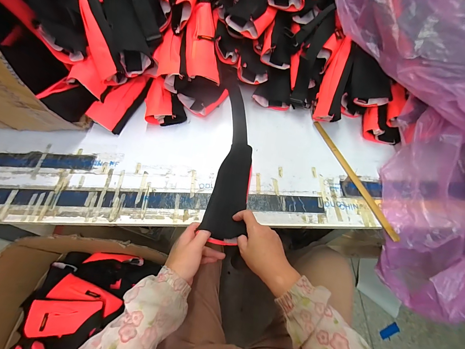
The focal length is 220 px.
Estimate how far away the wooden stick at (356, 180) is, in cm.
52.9
